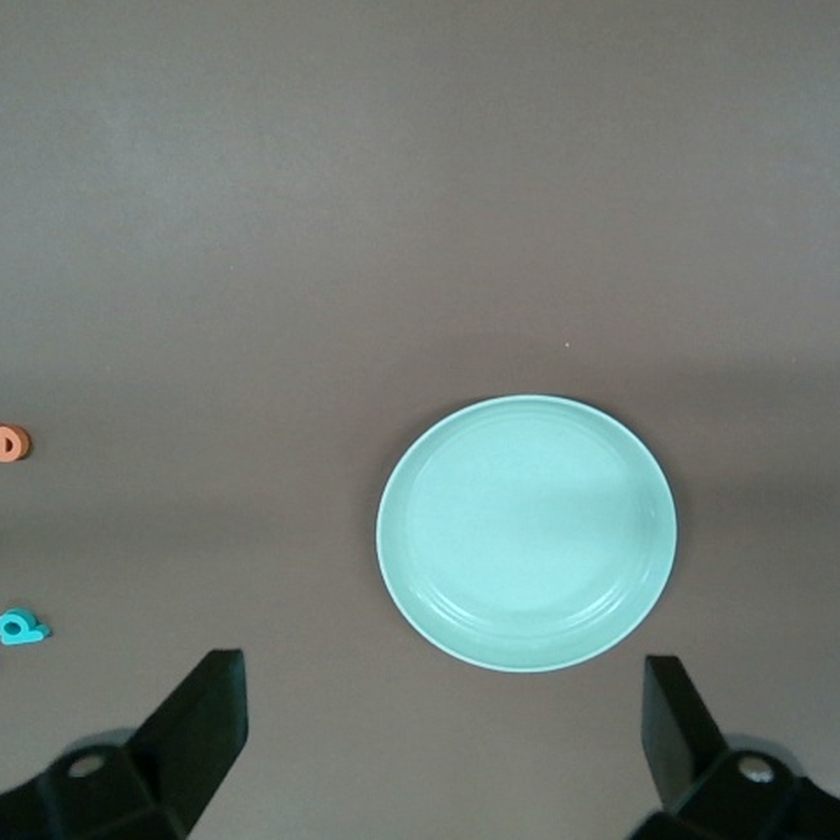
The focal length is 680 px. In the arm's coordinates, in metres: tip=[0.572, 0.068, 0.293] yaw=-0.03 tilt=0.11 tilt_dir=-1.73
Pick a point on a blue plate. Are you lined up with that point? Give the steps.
Blue plate: at (529, 529)
Where the gripper would land: (480, 418)
Error right in the picture ≈ 0.031 m
Error up in the picture ≈ -0.081 m
Picture right, in the arm's axes = (cos(yaw), sin(yaw)) = (cos(-0.03), sin(-0.03)) = (1.000, -0.030)
Picture up, in the arm's axes = (-sin(yaw), cos(yaw)) = (0.030, 1.000)
Move = error right × picture right + error up × picture up = 0.031 × (1.000, -0.030) + (-0.081) × (0.030, 1.000) = (0.029, -0.082) m
New position = tip + move = (0.572, 0.068) + (0.029, -0.082) = (0.601, -0.014) m
Length of the move = √(0.029² + (-0.082)²) = 0.087 m
Lined up (within 0.02 m)? 0.087 ≥ 0.02, so no
